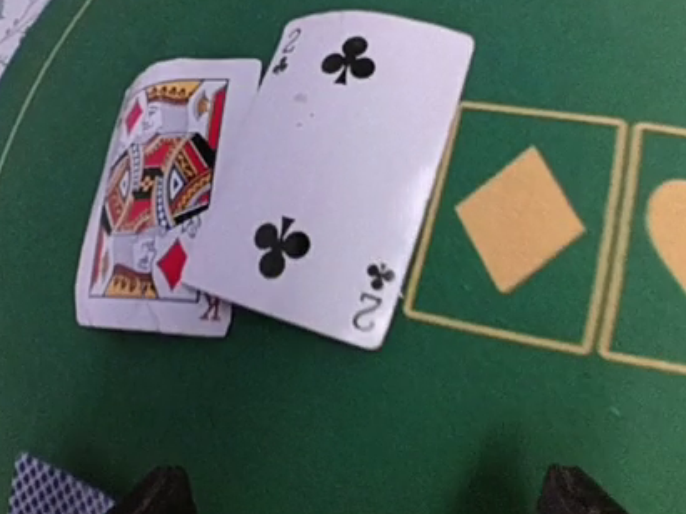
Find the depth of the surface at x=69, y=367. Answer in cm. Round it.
~17 cm
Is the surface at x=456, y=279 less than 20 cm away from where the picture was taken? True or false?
true
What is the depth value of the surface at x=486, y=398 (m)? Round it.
~0.12 m
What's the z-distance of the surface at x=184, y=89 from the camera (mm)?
~165 mm
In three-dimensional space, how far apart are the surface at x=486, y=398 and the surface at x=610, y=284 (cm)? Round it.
~4 cm
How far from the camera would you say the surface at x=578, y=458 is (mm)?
~107 mm
